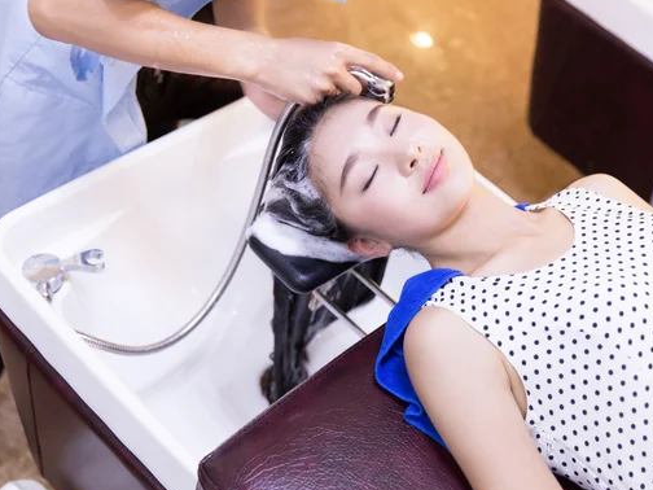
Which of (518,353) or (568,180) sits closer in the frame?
(518,353)

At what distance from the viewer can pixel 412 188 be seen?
123cm

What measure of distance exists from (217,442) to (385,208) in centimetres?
60

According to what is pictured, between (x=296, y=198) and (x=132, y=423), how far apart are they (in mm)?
404

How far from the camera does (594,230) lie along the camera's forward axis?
4.16ft

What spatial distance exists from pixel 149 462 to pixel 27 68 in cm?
65

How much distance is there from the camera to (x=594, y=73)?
203 cm

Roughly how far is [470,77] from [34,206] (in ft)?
5.40

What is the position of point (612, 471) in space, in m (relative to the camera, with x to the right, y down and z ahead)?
(0.37, 0.29, 1.13)

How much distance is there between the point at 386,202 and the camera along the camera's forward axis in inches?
48.5

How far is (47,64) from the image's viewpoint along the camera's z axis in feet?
4.55

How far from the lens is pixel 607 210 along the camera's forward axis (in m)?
1.32

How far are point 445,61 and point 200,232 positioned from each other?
52.9 inches

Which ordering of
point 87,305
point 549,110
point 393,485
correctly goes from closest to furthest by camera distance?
point 393,485, point 87,305, point 549,110

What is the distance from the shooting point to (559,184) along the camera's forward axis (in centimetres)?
242

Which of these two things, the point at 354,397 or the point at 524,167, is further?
the point at 524,167

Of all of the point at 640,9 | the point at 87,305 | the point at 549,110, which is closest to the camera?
the point at 87,305

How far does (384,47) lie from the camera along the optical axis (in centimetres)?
271

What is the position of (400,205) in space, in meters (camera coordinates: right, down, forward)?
(0.11, -0.06, 1.23)

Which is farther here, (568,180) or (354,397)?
(568,180)

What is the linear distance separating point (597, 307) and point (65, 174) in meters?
0.94

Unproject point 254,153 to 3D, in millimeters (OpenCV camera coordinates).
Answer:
(-136, -173, 1652)

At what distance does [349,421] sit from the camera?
3.82 feet
